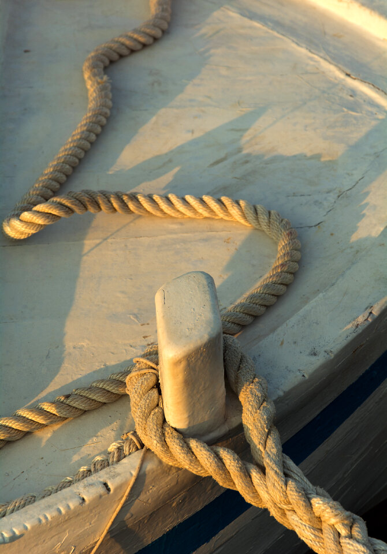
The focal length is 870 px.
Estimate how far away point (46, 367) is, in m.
1.364
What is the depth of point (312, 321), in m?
1.376
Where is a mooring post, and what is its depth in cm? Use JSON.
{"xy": [191, 355], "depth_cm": 107.8}
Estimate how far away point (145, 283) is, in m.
1.500
